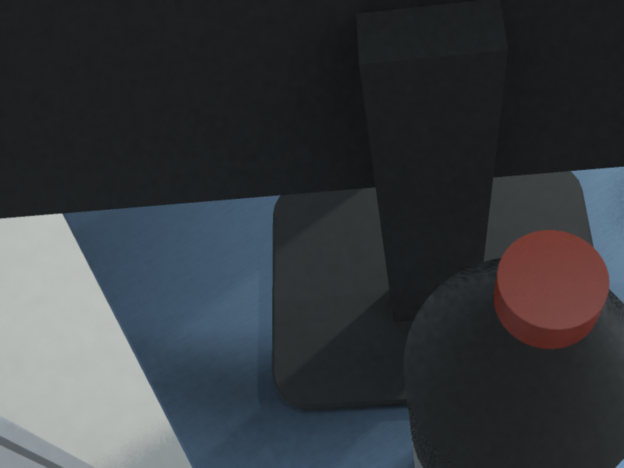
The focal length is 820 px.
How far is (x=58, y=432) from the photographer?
1.21 meters

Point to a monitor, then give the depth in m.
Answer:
(303, 129), 0.392 m

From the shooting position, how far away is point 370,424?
0.53 m

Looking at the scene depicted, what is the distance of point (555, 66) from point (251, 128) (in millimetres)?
140

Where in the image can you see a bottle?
(519, 362)

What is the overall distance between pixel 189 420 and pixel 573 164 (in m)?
0.29

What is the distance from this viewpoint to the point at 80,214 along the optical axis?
0.63 meters

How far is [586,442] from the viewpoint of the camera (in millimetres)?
264

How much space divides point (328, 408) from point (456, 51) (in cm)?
29.2

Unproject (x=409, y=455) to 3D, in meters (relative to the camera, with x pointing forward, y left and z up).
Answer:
(0.515, -0.061, -0.139)

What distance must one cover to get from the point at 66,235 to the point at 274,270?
871 millimetres

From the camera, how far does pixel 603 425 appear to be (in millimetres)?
263

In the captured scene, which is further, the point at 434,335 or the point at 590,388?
the point at 434,335

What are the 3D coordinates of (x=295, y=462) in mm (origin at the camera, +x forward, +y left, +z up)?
(523, 11, -146)

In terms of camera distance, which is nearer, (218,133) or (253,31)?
(253,31)

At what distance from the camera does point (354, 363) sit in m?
0.54

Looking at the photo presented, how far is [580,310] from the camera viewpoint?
8.70 inches

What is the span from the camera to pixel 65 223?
4.495 ft

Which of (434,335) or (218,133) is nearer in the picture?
(434,335)
